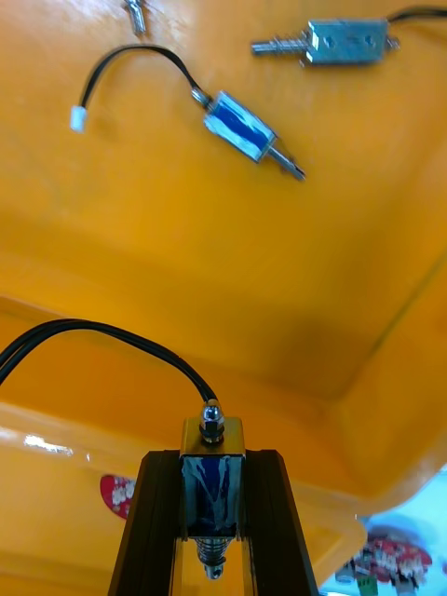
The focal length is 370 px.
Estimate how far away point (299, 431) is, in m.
0.21
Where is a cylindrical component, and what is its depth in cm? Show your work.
Location: (274, 47)
Edges: (251, 46), (306, 46)
Size in pixels = 306 - 251 = 55 px
True size ≈ 2.2 cm
Depth = focal length · true size / size in pixels = 370 · 2.2 / 55 = 14.8 cm
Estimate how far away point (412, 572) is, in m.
0.32
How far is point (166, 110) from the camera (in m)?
0.16
